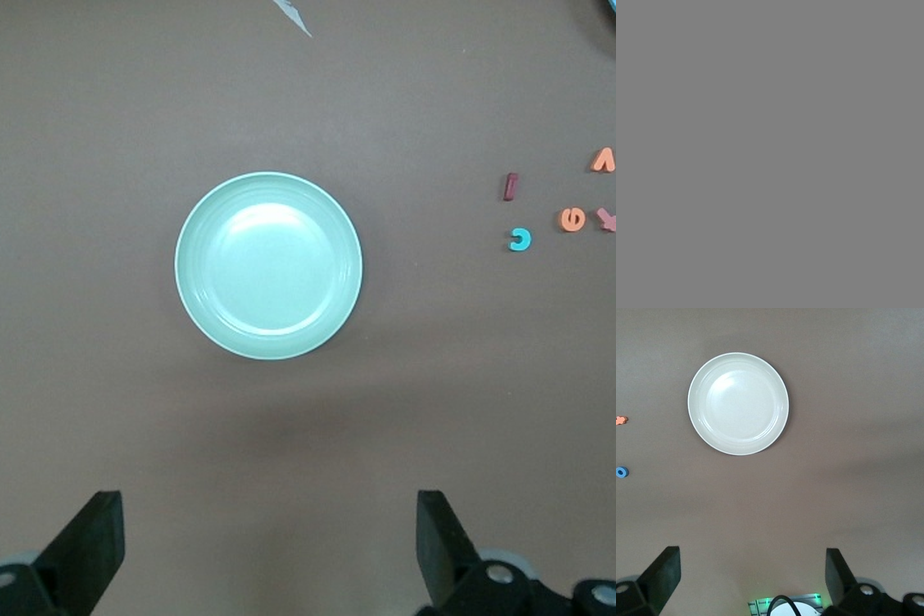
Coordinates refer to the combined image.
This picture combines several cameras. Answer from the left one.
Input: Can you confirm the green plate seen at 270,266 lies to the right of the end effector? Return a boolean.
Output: false
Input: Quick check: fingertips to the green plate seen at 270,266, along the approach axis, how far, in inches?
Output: About 15.3 inches.
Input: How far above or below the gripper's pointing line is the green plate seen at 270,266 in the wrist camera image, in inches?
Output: Just 3.2 inches up.
